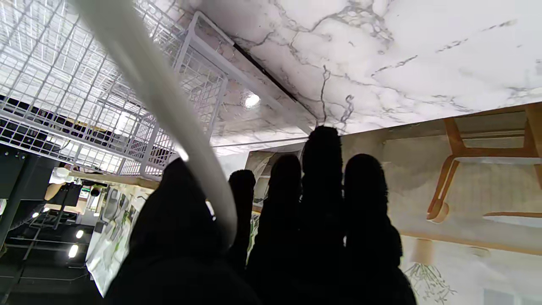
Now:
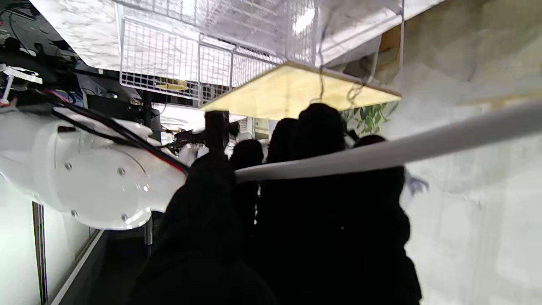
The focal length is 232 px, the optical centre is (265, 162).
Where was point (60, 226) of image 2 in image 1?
out of view
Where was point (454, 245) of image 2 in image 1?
out of view
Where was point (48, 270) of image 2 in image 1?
out of view
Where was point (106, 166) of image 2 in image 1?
out of view
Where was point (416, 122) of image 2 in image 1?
hidden
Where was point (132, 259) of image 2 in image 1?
out of view
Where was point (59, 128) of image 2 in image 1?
out of view
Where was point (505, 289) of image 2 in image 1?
out of view
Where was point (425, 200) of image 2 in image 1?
out of view
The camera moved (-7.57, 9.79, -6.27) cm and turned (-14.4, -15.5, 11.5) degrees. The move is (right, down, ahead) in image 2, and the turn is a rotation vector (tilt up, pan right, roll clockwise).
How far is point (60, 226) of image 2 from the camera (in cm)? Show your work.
In image 1: out of view, so can't triangulate
Depth ≈ 305.8 cm
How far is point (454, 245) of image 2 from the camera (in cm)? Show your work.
In image 1: out of view, so can't triangulate
Depth ≈ 52.6 cm
